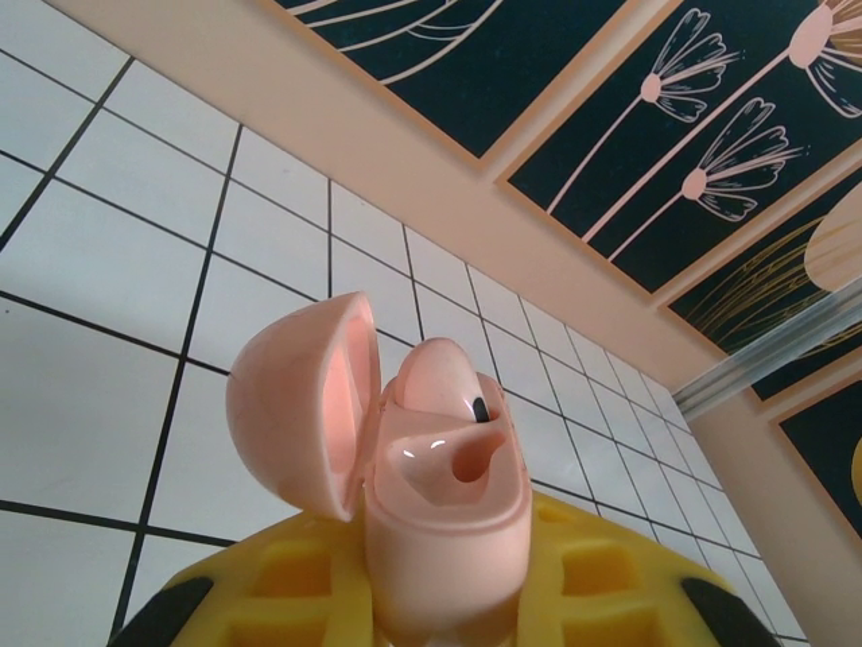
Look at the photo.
An arrow in the image starts at the tiny light earbud at (438, 380) and ends at the lid. Ignoring vertical movement, which way does it point, right or left? -> left
A tray lid slides in from the camera's right side. Which is hidden last: the tiny light earbud at (438, 380) or the lid? -> the lid
